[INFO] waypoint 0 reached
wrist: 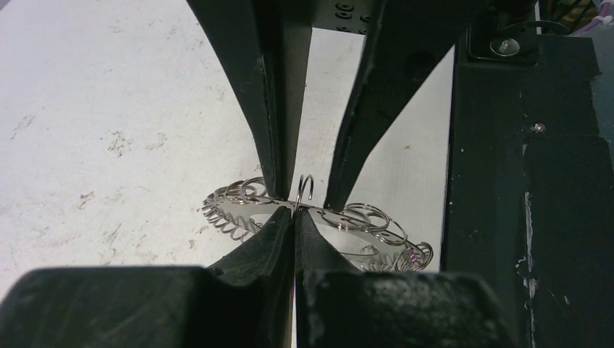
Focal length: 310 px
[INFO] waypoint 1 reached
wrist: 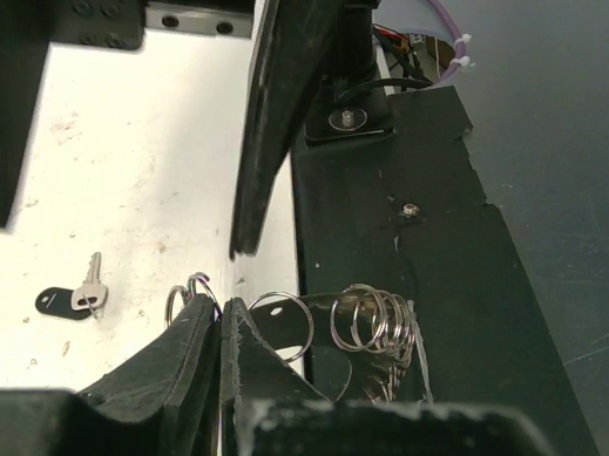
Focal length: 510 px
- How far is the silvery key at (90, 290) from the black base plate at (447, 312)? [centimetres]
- ~23.8 cm
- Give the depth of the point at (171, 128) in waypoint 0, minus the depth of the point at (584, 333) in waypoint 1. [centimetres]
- 5.8 cm
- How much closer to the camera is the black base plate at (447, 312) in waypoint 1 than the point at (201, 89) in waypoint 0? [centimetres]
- 6.5 cm
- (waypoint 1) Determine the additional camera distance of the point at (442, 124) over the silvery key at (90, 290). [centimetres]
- ~7.3 cm
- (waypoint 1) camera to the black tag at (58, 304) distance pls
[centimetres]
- ~33.9 cm
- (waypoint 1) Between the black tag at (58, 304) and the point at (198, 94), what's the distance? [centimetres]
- ~24.6 cm
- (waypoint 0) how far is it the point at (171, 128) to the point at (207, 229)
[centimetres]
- ~13.4 cm
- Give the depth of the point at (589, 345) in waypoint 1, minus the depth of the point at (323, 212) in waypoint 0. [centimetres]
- 14.2 cm
